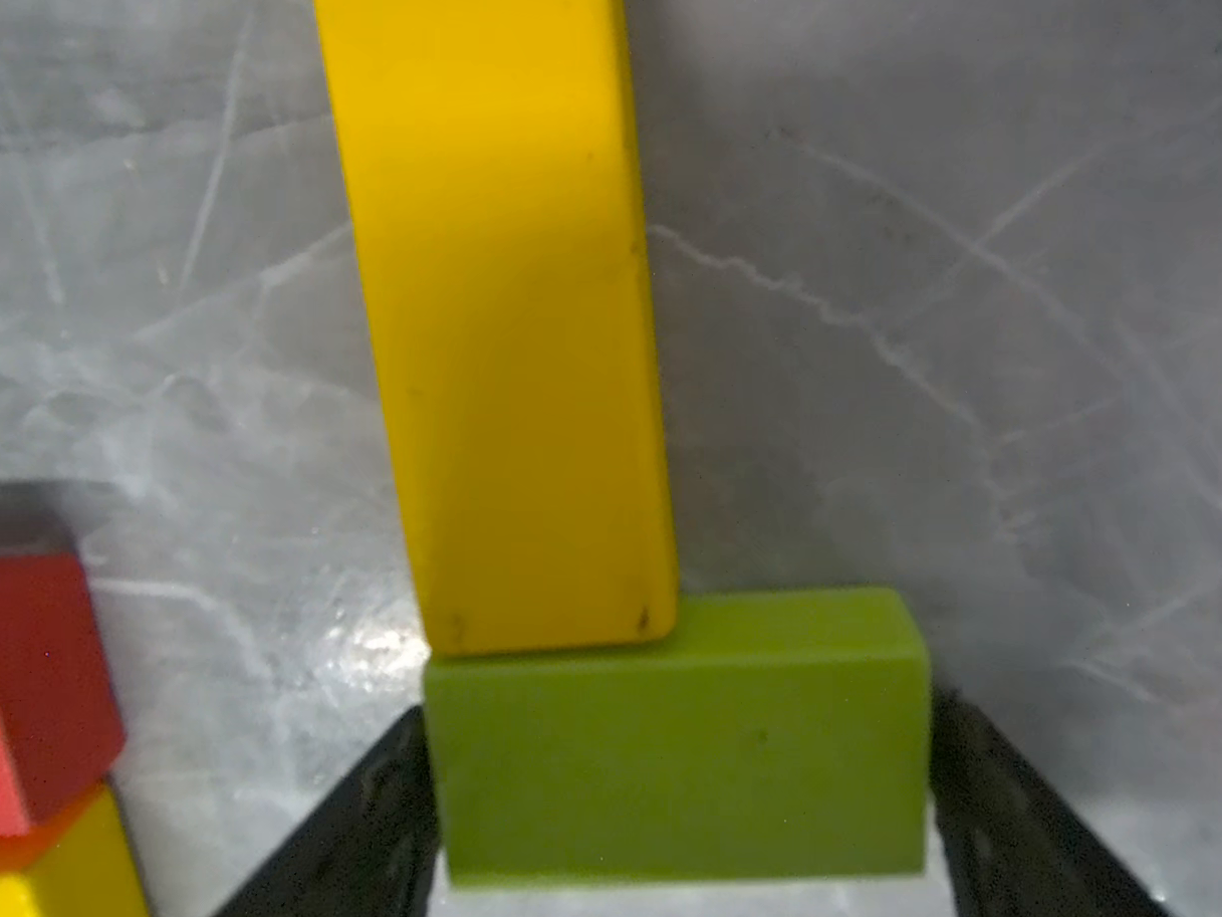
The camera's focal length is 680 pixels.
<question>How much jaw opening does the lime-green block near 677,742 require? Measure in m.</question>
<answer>0.030 meters.</answer>
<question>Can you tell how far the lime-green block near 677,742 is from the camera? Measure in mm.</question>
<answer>80 millimeters.</answer>
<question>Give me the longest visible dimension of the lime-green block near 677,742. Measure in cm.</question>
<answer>5.9 centimeters.</answer>
